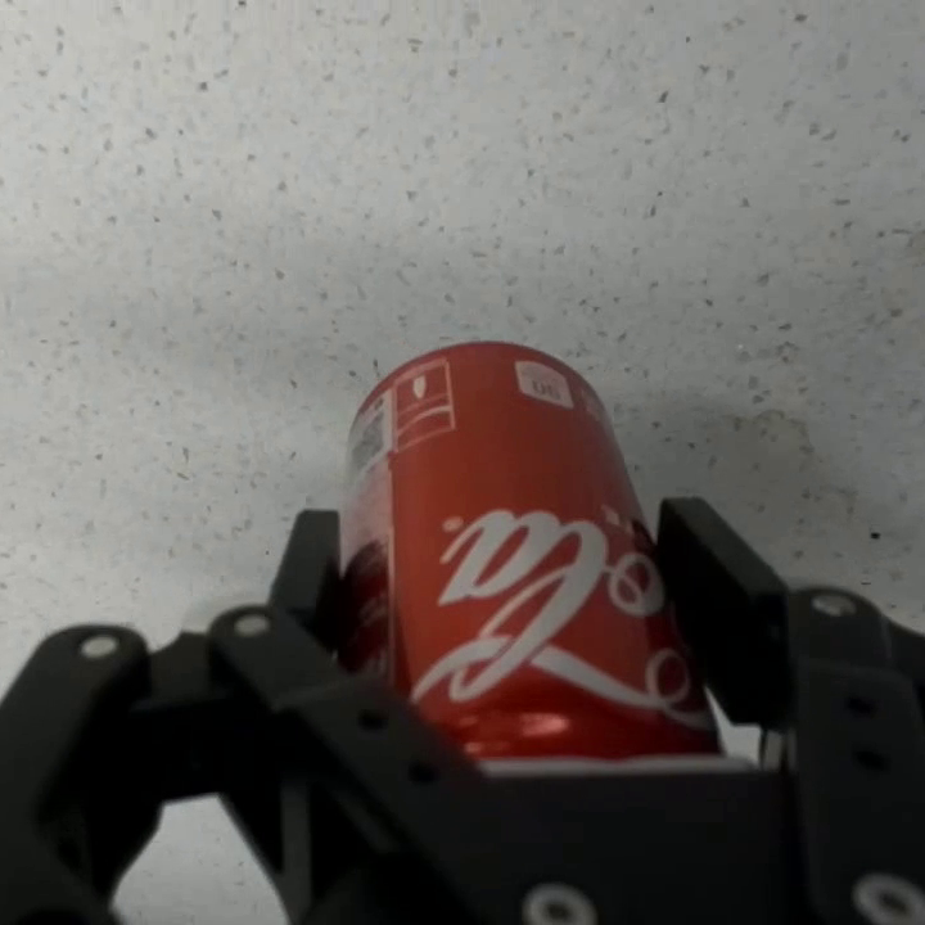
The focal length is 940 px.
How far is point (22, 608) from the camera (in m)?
0.351
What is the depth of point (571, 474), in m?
0.152
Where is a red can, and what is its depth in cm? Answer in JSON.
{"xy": [513, 627], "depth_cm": 12.8}
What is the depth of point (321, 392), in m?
0.293
